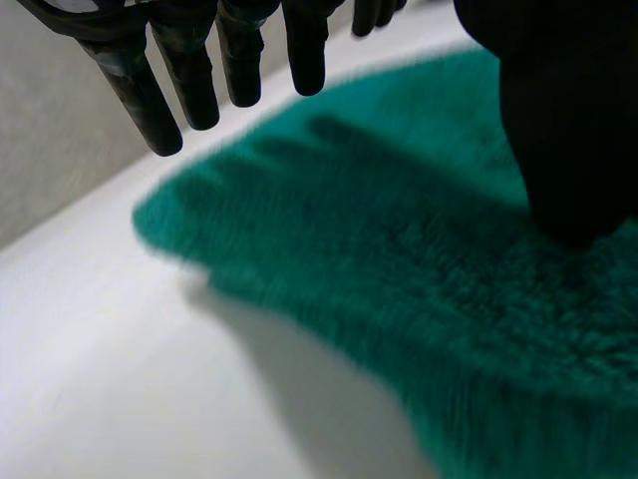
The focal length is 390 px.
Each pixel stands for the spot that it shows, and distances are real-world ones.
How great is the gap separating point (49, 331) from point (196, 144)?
33.5 centimetres

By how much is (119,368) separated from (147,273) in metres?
0.086

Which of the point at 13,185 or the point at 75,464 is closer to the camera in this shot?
the point at 75,464

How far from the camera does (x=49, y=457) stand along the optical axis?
0.172m

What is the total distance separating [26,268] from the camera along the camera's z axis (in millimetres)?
424

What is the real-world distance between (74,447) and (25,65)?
599 millimetres

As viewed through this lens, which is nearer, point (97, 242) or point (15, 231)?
point (97, 242)

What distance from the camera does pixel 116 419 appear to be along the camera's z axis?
6.85 inches

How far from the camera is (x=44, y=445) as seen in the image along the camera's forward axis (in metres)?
0.179

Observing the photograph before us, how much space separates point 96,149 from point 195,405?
0.597 metres

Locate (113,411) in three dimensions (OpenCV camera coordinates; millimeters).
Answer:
(-95, 78, 179)

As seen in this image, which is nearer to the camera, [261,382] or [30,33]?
[261,382]

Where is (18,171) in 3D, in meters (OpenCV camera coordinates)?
(-0.452, -0.108, 0.581)

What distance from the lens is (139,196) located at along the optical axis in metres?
0.450

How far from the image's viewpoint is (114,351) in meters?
0.215

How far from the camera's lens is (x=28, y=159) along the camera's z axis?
58.3 centimetres

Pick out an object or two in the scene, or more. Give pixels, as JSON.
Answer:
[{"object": "towel", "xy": [400, 289]}]

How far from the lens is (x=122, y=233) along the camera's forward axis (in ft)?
1.215
